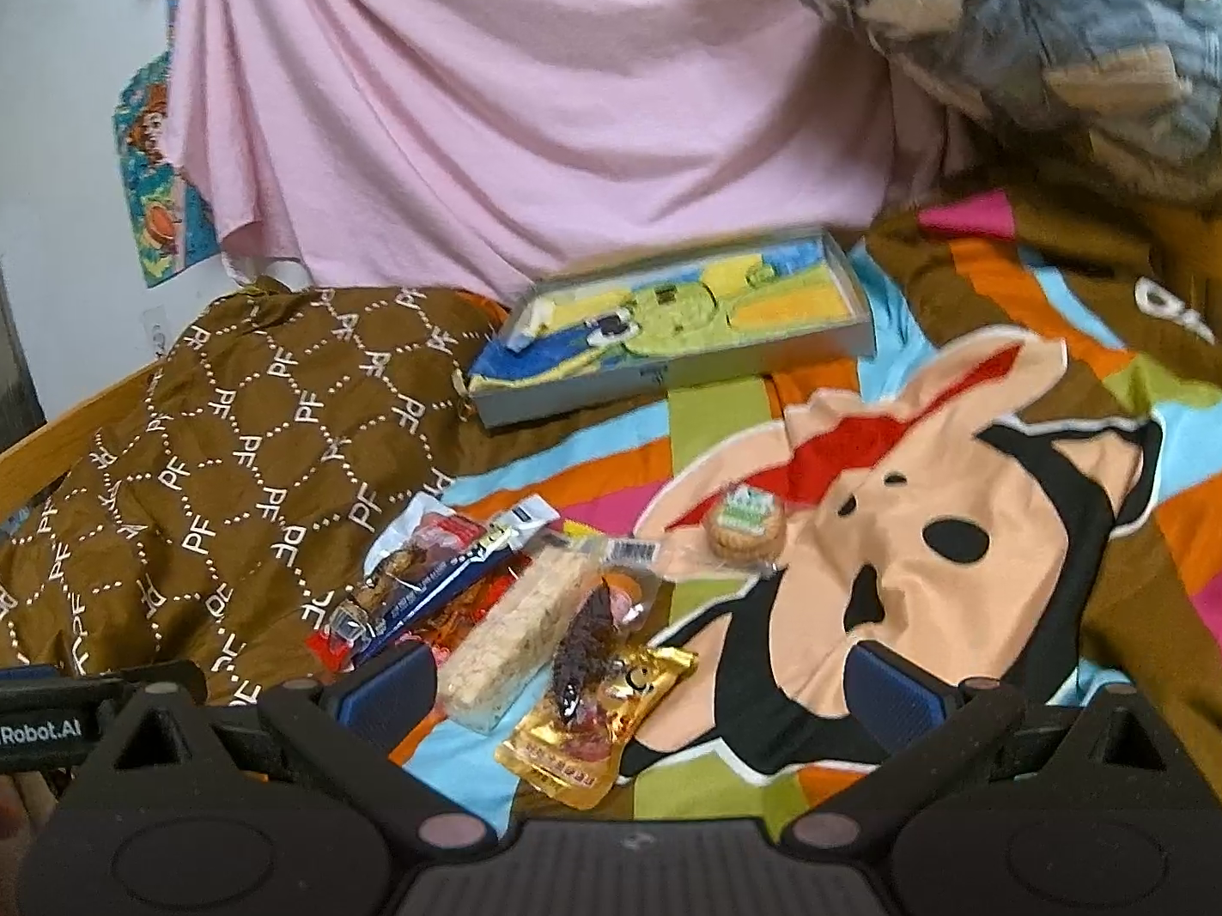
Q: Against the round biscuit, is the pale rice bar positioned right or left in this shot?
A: left
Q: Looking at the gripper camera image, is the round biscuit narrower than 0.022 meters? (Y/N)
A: N
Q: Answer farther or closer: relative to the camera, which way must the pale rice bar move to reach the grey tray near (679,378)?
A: farther
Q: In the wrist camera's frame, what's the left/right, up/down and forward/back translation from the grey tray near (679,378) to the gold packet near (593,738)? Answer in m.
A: left 0.054 meters, down 0.214 meters, back 0.221 meters
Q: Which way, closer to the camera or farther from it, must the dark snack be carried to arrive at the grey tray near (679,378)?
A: farther
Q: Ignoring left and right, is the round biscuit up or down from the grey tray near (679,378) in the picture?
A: down
